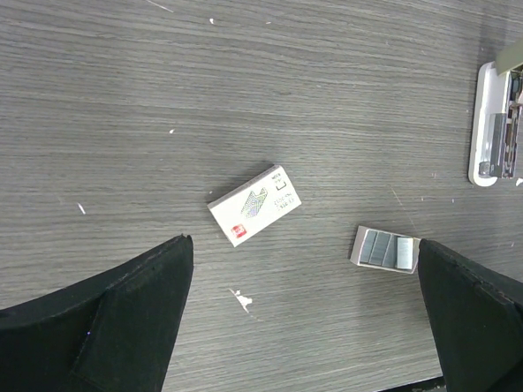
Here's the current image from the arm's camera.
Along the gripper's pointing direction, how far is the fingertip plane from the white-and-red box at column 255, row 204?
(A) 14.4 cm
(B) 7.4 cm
B

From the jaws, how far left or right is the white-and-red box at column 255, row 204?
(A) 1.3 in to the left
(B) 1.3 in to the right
A

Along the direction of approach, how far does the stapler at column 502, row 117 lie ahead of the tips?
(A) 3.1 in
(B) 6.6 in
B

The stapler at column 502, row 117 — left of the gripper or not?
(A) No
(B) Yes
A

